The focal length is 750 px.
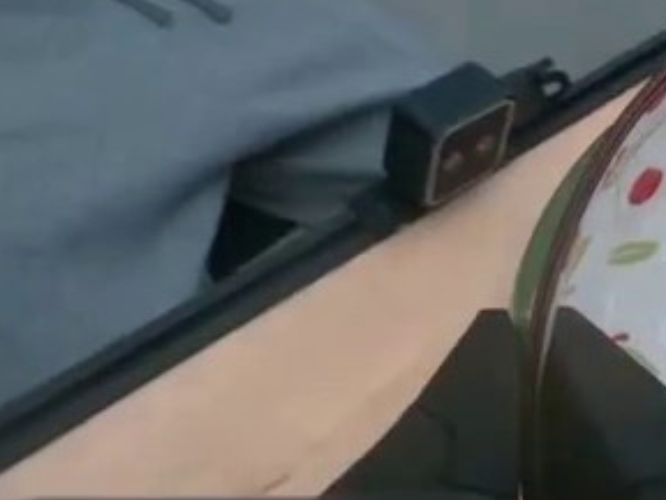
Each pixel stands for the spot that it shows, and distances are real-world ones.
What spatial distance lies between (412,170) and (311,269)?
5.7 cm

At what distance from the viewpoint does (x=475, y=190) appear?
33.4 centimetres

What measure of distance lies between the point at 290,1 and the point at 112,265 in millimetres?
276

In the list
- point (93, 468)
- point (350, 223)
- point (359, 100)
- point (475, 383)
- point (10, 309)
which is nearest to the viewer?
point (475, 383)

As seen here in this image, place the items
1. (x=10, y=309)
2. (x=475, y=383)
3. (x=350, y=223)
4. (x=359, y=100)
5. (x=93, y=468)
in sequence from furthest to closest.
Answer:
1. (x=359, y=100)
2. (x=10, y=309)
3. (x=350, y=223)
4. (x=93, y=468)
5. (x=475, y=383)

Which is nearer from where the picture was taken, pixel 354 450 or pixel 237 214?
pixel 354 450

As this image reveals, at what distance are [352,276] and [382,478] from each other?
0.809 feet

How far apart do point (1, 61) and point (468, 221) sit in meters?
0.40

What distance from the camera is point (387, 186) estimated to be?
32.1 cm

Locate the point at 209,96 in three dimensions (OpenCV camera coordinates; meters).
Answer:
(-0.091, -0.117, 0.586)

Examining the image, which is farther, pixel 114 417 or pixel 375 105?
pixel 375 105

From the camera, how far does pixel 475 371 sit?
0.08 meters

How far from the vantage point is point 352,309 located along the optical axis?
30.0 centimetres

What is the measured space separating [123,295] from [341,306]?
28.1 cm

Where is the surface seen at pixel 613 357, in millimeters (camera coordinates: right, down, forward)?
(33, 13, 85)

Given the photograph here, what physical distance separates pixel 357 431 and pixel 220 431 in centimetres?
4.7

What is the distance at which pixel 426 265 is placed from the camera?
31.2 centimetres

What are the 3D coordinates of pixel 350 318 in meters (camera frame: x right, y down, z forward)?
(0.008, 0.026, 0.298)

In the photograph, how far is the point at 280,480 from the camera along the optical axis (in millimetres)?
265

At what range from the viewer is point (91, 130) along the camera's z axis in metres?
0.55

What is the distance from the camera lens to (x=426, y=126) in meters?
0.28

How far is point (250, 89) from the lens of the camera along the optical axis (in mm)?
601

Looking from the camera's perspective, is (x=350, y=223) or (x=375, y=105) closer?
(x=350, y=223)
